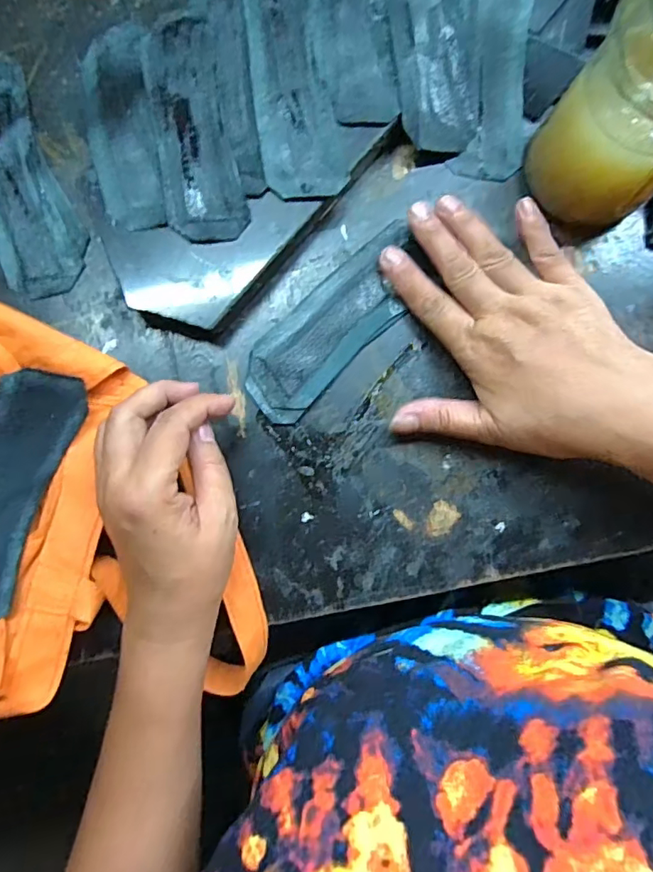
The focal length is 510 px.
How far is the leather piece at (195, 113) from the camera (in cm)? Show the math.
Edge pixels: (178, 12), (213, 241)
Actual span: about 14.4 cm
Span in pixels = sqrt((213 - 178)^2 + (241 - 12)^2) = 232 px
Depth = focal length * actual span / span in pixels = 510 * 14.4 / 232 = 31.7 cm
